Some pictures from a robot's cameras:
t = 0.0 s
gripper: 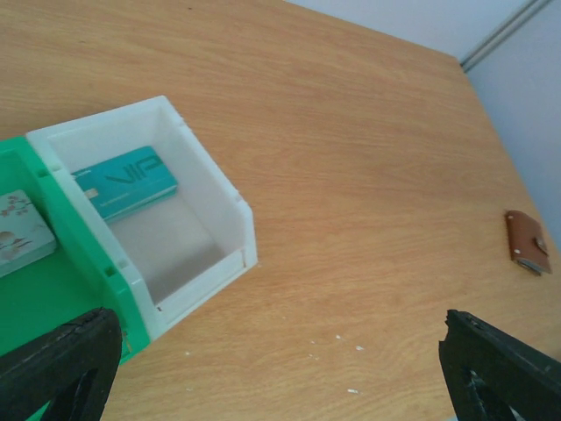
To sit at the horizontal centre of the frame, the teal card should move right.
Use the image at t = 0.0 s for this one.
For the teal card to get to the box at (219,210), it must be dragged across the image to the right.
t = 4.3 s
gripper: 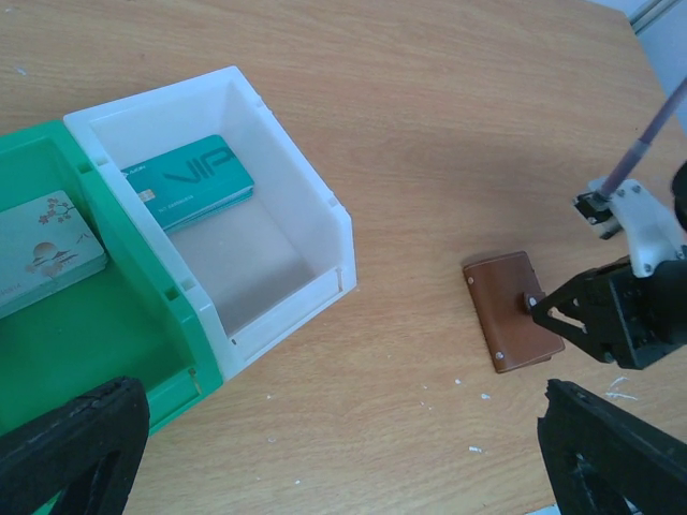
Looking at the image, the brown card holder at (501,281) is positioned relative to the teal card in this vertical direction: down.
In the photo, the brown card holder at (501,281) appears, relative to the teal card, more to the right.
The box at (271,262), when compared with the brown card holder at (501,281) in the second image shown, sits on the left.
